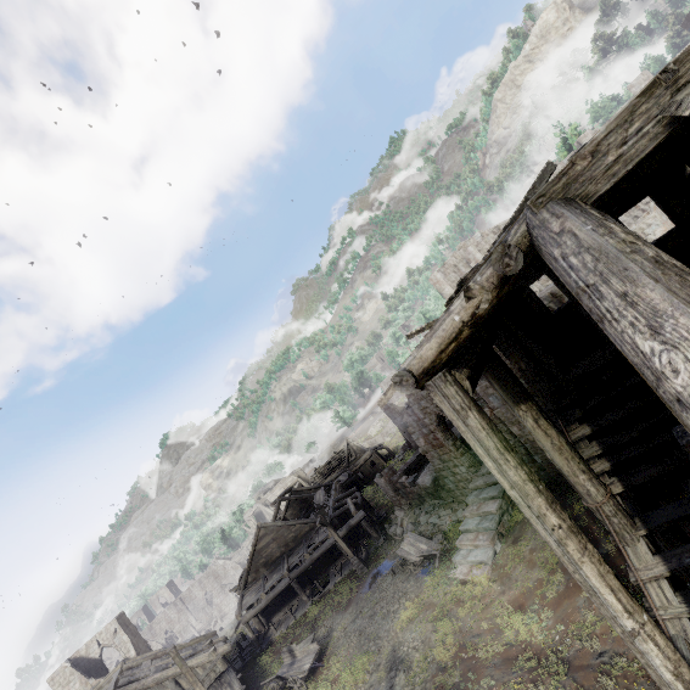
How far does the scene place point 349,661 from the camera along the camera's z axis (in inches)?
662

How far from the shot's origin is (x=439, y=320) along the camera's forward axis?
470 cm

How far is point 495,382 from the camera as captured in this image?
6.69 metres

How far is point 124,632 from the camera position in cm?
3769

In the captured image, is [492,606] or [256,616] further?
[256,616]

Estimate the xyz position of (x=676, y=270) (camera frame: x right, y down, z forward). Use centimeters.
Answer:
(195, -43, 229)

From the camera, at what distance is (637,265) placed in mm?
2454

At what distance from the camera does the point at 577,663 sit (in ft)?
34.7

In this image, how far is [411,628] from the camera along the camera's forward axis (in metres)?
16.7

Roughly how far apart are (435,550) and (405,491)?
6522mm

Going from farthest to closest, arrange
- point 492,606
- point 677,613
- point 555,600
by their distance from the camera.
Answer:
point 492,606 > point 555,600 > point 677,613

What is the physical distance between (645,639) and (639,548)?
2.31 m

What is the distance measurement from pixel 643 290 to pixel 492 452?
2887 mm

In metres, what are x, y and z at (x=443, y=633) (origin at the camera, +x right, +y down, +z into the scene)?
(3.92, 11.43, 14.88)

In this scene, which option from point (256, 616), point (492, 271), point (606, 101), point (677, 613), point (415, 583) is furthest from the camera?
point (606, 101)

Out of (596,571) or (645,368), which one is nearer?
(645,368)

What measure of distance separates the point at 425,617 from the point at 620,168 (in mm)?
18989

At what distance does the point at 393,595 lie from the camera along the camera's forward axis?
20.2 meters

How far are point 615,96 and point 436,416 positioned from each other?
9286 centimetres

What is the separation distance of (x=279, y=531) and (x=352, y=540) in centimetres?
585

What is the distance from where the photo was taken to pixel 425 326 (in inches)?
320

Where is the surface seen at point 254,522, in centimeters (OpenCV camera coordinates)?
(-1466, 2924, 6270)
